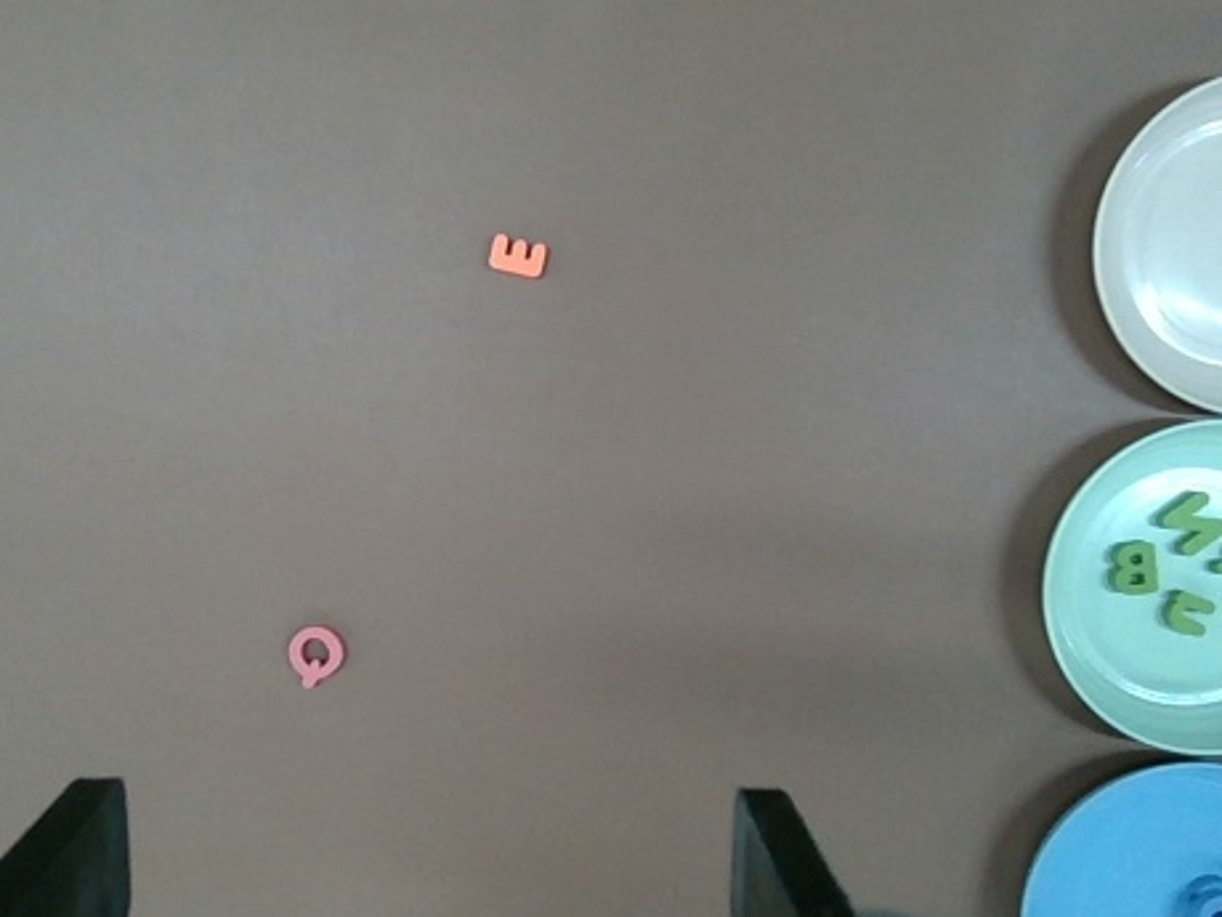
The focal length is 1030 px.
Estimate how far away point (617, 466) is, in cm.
62.6
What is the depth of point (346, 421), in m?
0.629
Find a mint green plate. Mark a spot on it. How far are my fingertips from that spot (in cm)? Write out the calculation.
Where the fingertips would meet: pixel (432, 837), depth: about 16.4 cm
Mint green plate: pixel (1194, 554), depth: about 61.3 cm
Ahead = object depth - fingertip depth = 61.3 - 16.4 = 44.9 cm
Right of the fingertips: about 42.9 cm
Down from the fingertips: about 0.2 cm
Total distance = sqrt(ahead^2 + right^2 + down^2) = sqrt(44.9^2 + 42.9^2 + 0.2^2) = 62.1 cm
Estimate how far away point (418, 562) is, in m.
0.633
